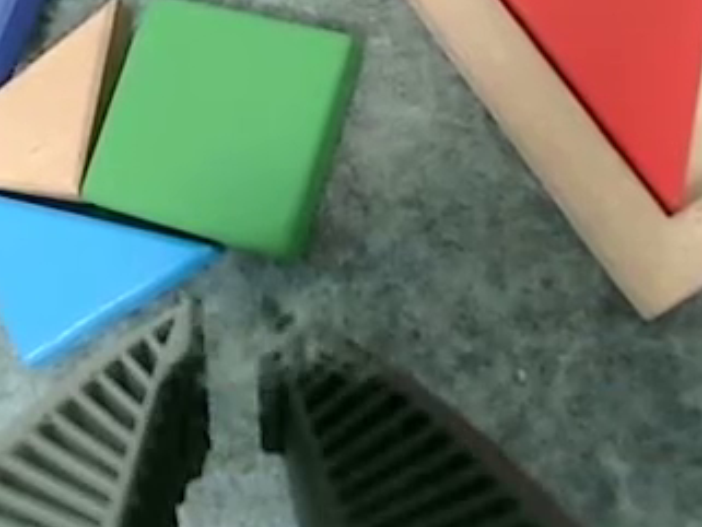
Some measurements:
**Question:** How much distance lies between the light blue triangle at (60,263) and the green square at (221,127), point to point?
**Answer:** Approx. 3 cm

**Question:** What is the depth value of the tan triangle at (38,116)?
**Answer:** Approx. 16 cm

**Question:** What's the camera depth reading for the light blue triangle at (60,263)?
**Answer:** Approx. 15 cm

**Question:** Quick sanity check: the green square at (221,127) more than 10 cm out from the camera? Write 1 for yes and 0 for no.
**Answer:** 1

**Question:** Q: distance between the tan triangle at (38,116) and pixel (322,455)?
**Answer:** Approx. 9 cm

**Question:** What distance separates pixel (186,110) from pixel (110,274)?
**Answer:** Approx. 3 cm

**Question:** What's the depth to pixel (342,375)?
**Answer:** Approx. 11 cm

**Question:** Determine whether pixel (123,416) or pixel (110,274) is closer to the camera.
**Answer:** Pixel (123,416)

